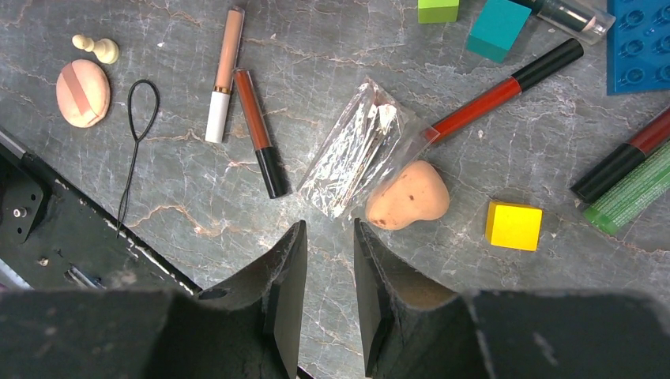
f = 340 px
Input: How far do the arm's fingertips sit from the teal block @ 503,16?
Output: The gap from the gripper tips to the teal block @ 503,16 is around 16.1 cm.
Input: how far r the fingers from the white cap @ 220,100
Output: From the fingertips, the distance to the white cap @ 220,100 comes to 16.9 cm.
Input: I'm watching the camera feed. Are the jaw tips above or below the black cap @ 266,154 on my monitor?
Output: The jaw tips appear below the black cap @ 266,154 in the picture.
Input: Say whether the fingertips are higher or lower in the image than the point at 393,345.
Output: In the image, the fingertips appear higher than the point at 393,345.
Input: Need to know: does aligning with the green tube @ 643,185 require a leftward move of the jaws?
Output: nope
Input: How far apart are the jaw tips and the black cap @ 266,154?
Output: The Euclidean distance from the gripper fingertips to the black cap @ 266,154 is 12.6 cm.
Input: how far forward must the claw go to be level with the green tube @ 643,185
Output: Ignoring sideways offset, the green tube @ 643,185 is ahead of the fingertips along the gripper's pointing direction by 4.0 cm.
